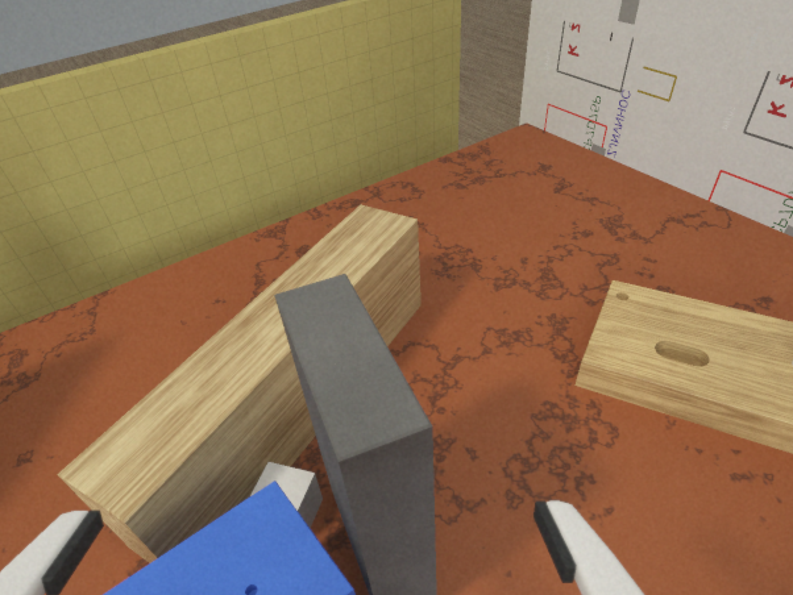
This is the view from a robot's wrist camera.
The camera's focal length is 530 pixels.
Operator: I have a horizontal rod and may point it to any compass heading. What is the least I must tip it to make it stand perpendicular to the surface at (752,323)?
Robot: 90°
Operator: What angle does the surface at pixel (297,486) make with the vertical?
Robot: 90°
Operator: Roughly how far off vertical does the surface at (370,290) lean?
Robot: 0°
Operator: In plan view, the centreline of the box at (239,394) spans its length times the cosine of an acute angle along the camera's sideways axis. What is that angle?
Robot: 60°
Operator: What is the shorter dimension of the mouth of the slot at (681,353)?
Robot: 0.017 m
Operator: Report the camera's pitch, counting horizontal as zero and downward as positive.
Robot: 40°
